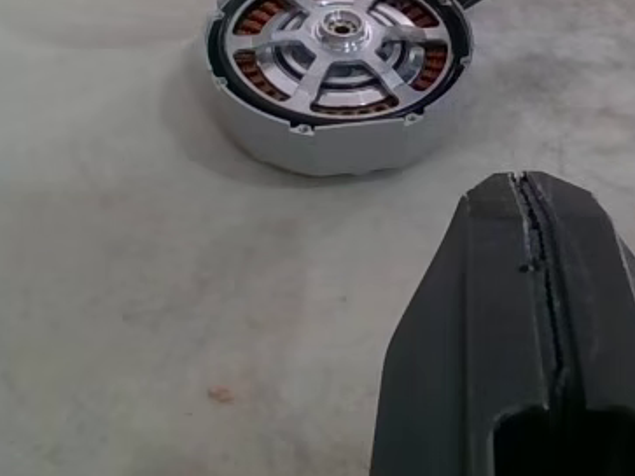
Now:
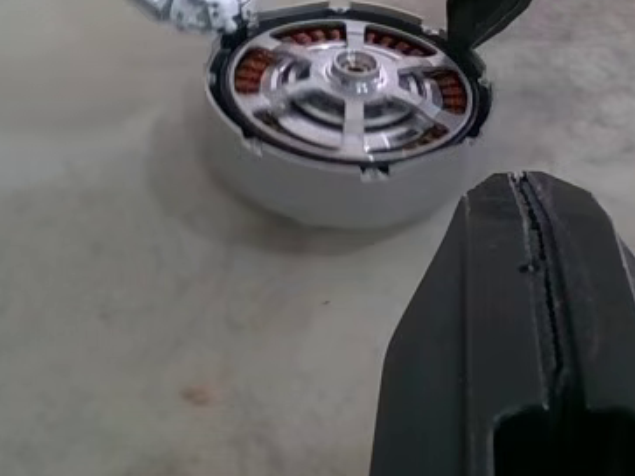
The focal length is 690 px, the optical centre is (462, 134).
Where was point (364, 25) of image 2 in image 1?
moved
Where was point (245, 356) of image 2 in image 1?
[267, 354]
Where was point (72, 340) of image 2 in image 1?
[95, 343]
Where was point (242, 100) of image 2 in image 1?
moved
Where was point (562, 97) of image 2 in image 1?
[567, 88]
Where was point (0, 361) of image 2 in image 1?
[26, 365]
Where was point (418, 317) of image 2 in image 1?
on the gripper
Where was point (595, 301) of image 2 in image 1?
on the gripper
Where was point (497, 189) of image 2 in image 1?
on the gripper
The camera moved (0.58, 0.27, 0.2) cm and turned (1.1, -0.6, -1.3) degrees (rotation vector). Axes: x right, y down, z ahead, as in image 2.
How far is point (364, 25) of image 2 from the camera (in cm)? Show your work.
Match in image 1: it moved, so can't triangulate
Depth ≈ 24.2 cm
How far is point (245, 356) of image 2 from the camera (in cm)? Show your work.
Match in image 1: (267, 354)
Lens distortion: small
Without the rotation = (267, 354) rotated by (-1.1, 0.6, 1.3) degrees = (268, 364)
Parallax in x = 268 - 245 = 23 px
Pixels from centre = 268 - 462 = -194 px
Depth = (focal length * move right - pixels from centre * move ahead) / parallax = (690 * 0.58 - (-194) * 0.2) / 23 = (400.2 - (-38.8)) / 23 = 439 / 23 = 19.1 cm
